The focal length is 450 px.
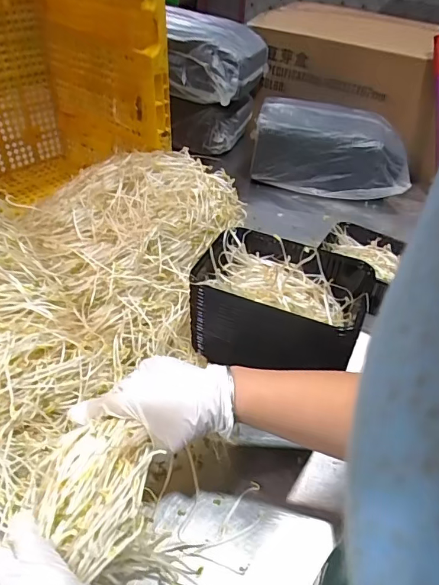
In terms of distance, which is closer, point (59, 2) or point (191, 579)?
point (191, 579)

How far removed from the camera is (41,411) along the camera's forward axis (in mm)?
479

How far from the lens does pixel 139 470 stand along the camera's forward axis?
1.206 feet

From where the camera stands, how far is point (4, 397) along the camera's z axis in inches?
18.21

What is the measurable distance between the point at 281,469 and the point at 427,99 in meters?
0.855

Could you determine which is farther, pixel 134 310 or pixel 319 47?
pixel 319 47

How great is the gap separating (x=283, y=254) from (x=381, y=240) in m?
0.265

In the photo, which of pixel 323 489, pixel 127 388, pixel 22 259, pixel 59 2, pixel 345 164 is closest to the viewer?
pixel 127 388

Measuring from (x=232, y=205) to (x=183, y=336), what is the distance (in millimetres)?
226

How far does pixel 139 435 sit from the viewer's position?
38.3 cm

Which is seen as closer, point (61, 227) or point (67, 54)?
point (61, 227)

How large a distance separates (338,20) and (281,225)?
57.3 cm

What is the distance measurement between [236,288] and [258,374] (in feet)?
0.342

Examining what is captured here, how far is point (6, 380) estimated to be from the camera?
0.468 metres

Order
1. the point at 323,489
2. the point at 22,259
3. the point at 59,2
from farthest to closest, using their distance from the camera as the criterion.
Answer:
the point at 59,2
the point at 22,259
the point at 323,489

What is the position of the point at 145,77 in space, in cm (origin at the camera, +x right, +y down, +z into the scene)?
(-11.5, -33.4, 69.7)

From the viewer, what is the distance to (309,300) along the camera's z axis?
0.491 m

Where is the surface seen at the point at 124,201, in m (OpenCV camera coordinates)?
(-0.138, -0.133, 0.651)

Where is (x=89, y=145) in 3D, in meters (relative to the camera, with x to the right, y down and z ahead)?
(-0.265, -0.299, 0.910)

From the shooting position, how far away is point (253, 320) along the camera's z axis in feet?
1.491

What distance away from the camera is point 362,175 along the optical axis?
88.4cm

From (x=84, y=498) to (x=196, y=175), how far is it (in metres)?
0.485

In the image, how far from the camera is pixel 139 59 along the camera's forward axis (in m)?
0.689
